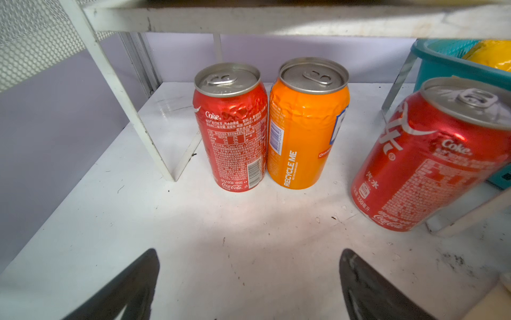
1. Name the horizontal side of the orange soda can @ (x=309, y=95), as seen in the picture, where the gripper is.
Left
2. Tell me: right or left, which direction moves the gripper away from the red soda can @ (x=229, y=96)?
Right
3. Should the gripper move up or down in the image if it needs to get closer to the red soda can @ (x=229, y=96)?
Up
